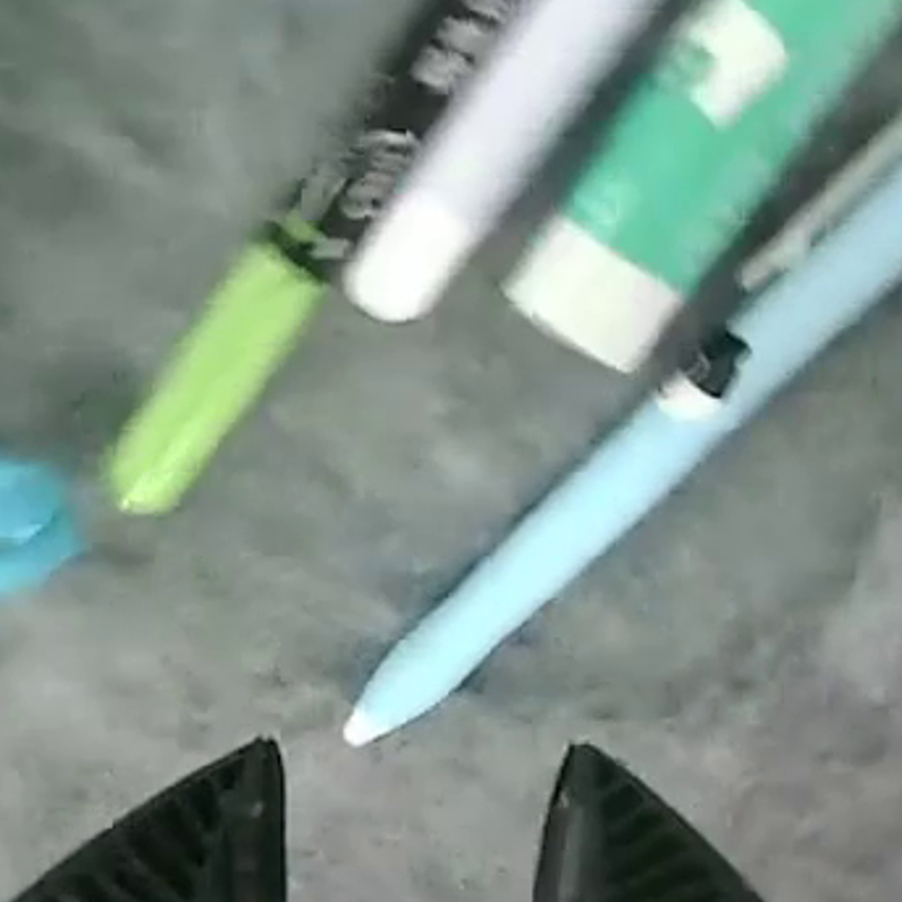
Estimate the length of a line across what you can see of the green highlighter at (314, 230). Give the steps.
Physical size ≈ 1.1 cm
Opposite edges: (286, 211), (349, 254)
Size in the image = √((349 − 286)² + (254 − 211)²) = 76 px
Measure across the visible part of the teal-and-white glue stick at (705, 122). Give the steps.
Physical size ≈ 2.1 cm
Opposite edges: (645, 77), (777, 176)
Size in the image = √((777 − 645)² + (176 − 77)²) = 165 px
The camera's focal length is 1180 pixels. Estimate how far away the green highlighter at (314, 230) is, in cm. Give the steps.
Distance from the camera = focal length × physical size / size in the image = 1180 × 1.1 / 76 = 17.1 cm
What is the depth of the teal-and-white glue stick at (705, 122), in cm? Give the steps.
Distance from the camera = focal length × physical size / size in the image = 1180 × 2.1 / 165 = 15.0 cm
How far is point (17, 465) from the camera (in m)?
0.18
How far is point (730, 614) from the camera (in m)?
0.18
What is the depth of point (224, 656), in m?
0.19
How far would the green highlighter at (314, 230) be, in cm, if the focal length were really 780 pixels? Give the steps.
Distance from the camera = focal length × physical size / size in the image = 780 × 1.1 / 76 = 11.3 cm
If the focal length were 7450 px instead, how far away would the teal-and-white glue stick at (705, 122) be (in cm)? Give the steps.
Distance from the camera = focal length × physical size / size in the image = 7450 × 2.1 / 165 = 94.8 cm
